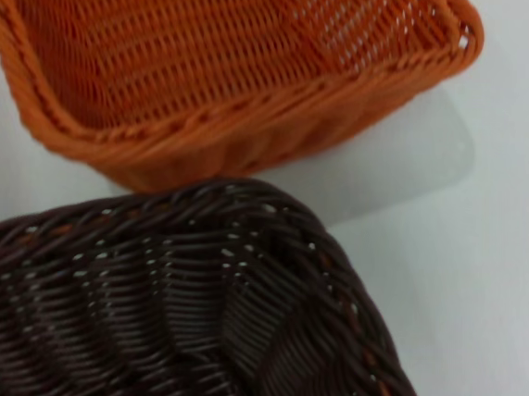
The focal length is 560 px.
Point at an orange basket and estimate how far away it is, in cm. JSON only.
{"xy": [164, 73], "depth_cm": 32.4}
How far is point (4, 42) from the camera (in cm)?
22.9
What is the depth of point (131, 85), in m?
0.319
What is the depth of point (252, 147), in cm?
24.4
